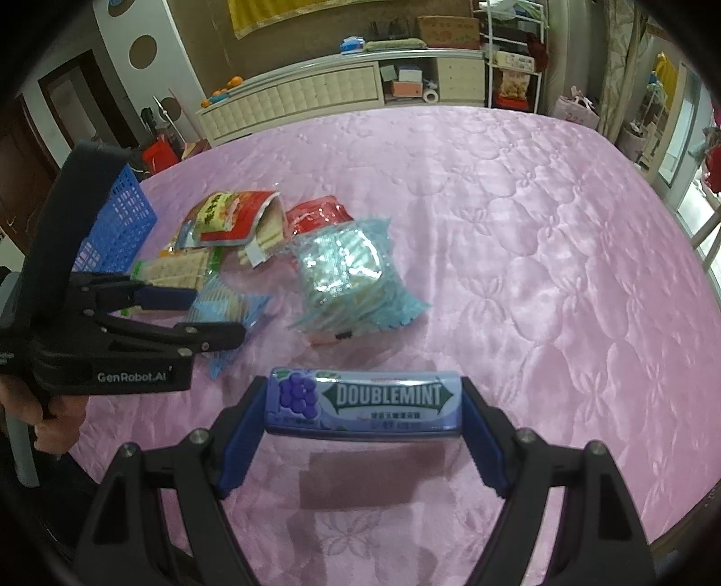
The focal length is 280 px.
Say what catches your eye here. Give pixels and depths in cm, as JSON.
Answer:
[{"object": "Doublemint gum tin", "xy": [365, 403], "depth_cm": 10.0}]

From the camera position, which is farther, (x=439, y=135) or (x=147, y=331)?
(x=439, y=135)

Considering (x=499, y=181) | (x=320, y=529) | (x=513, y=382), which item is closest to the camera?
(x=320, y=529)

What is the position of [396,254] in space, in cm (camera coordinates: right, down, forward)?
(2.6, -3.9, 20.2)

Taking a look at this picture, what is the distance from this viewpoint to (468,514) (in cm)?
10.5

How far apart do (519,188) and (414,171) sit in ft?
0.355

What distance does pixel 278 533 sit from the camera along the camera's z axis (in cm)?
11.3

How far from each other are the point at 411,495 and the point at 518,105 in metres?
1.762

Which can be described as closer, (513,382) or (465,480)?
(465,480)

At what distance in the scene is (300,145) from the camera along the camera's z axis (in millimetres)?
338

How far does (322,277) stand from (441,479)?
0.426 feet

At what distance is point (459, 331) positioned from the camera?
0.161 m

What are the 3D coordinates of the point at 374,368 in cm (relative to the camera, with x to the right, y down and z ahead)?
(0.8, 3.6, 15.9)

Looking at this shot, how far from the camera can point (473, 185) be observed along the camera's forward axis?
0.759 ft

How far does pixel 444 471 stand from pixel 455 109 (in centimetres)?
47.1

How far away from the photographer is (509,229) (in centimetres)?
19.5

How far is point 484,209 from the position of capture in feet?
0.693

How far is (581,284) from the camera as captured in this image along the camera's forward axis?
158 mm
